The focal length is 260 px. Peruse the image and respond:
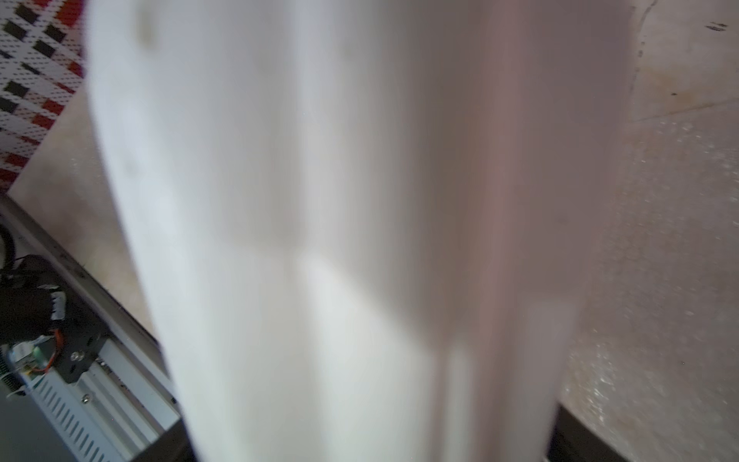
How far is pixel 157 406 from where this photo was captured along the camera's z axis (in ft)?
0.943

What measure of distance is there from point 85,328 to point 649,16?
29.17 inches

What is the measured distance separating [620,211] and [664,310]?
0.085 m

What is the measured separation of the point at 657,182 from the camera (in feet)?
0.803

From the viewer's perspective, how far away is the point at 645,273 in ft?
0.753

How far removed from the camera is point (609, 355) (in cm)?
22.2

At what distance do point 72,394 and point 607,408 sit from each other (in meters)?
0.570

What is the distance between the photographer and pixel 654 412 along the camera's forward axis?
208 mm

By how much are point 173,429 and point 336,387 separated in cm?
10.4

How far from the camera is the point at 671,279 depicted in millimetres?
225

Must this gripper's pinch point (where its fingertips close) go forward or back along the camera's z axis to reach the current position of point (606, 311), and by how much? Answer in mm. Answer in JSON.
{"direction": "forward", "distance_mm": 134}

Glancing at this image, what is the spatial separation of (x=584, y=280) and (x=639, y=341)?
57 millimetres

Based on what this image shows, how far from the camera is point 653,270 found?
229mm

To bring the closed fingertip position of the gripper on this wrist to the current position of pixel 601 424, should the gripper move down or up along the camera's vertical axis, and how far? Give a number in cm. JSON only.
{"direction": "down", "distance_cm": 10.1}

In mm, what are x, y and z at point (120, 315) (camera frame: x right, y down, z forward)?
(-317, 103, 326)

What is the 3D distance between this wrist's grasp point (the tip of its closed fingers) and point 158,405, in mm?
333

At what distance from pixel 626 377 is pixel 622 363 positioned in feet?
0.034

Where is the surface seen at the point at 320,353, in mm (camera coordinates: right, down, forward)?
(-31, 71, 158)

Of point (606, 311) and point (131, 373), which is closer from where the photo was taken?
point (606, 311)

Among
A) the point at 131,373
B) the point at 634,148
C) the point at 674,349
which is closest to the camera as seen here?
the point at 674,349

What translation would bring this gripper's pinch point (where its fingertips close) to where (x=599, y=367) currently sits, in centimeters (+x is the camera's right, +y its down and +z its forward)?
(19.5, 6.2, 12.6)

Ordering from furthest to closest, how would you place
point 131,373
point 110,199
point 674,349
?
point 110,199
point 131,373
point 674,349

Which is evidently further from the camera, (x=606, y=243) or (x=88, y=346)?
(x=88, y=346)

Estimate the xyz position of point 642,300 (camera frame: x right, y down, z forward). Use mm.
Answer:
(237, 59, 226)

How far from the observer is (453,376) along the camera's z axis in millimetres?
181

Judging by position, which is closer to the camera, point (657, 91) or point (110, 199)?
point (657, 91)

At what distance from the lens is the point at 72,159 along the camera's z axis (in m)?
0.424
